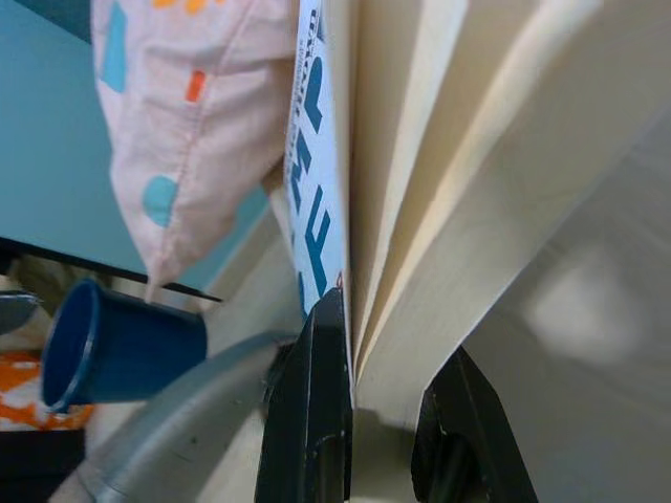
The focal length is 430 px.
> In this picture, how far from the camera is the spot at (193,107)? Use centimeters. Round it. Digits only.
24
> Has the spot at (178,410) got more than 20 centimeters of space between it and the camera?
yep
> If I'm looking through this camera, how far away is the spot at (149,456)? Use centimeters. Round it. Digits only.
36
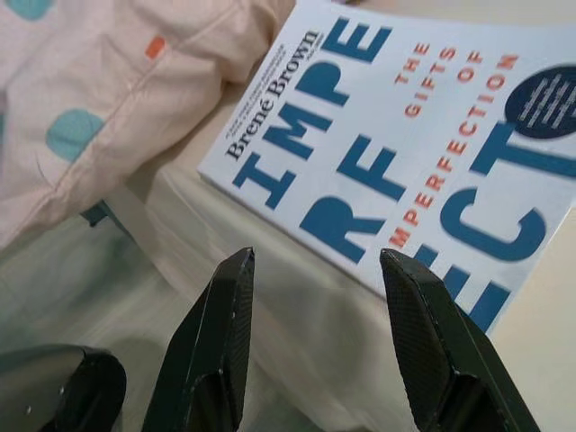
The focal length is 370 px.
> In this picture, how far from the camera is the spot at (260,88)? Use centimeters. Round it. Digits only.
25
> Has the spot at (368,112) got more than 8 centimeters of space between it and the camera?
yep
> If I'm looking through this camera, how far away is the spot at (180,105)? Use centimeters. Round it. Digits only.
25
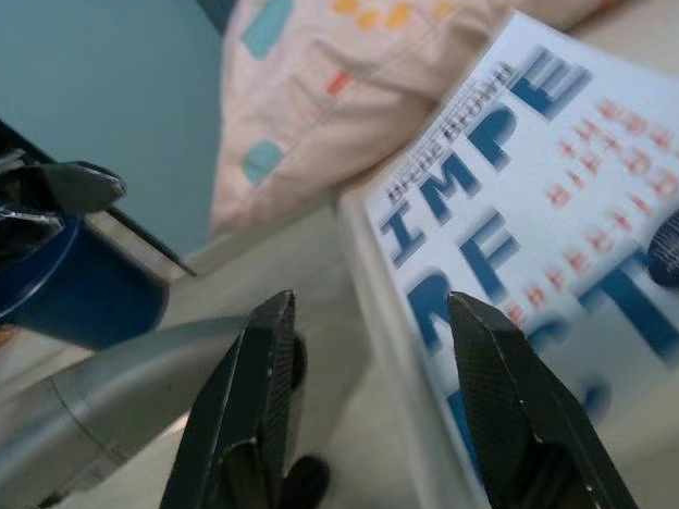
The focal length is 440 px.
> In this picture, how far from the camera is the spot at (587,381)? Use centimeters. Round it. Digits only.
14
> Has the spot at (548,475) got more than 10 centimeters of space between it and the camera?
nope
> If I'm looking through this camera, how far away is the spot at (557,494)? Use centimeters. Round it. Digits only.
7
